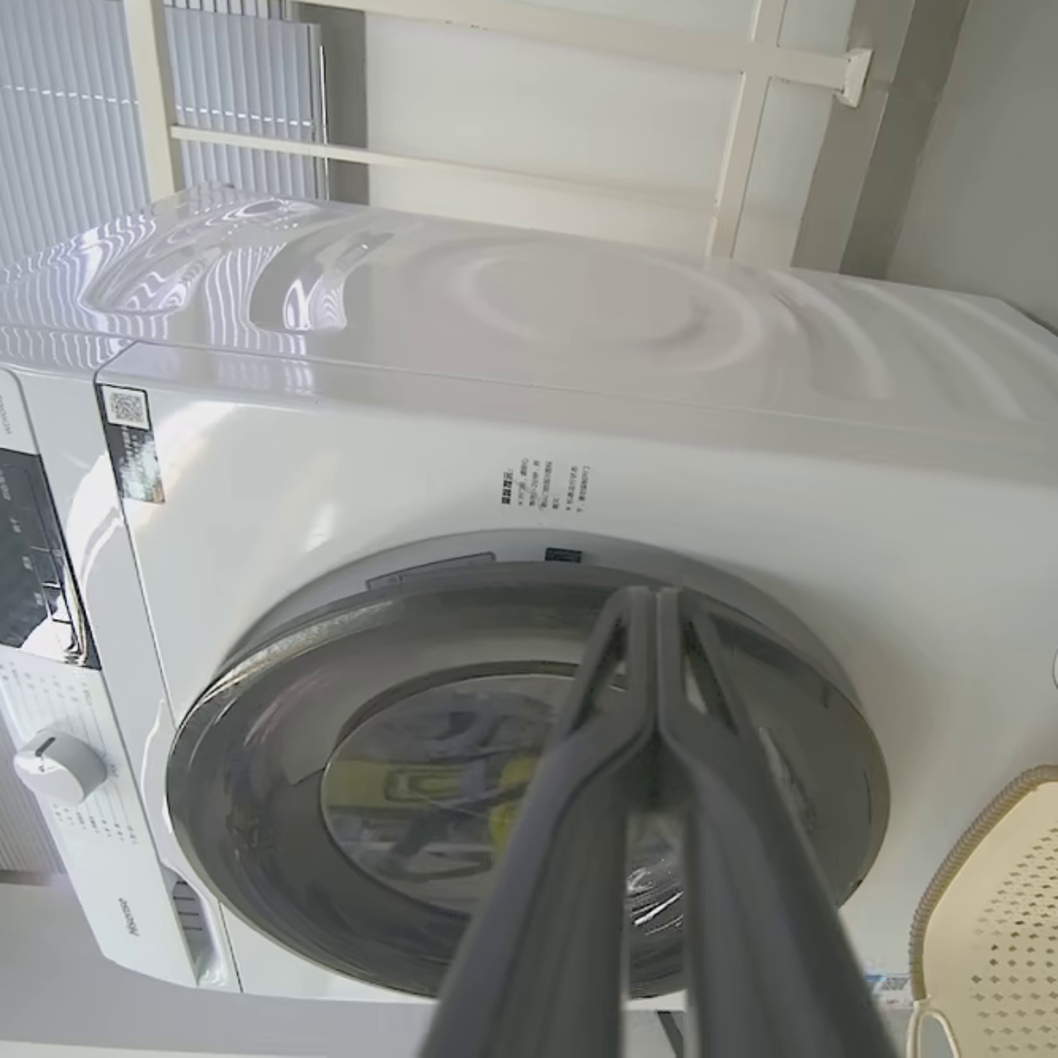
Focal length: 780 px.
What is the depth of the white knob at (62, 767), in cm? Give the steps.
Physical size ≈ 5.1 cm
Edges: (34, 739), (90, 795)
Size in the image = √((90 − 34)² + (795 − 739)²) = 79 px
Depth = focal length × physical size ÷ size in the image = 780 × 5.1 ÷ 79 = 50.4 cm
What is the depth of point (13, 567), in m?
0.42
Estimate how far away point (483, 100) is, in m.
1.03
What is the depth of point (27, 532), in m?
0.40
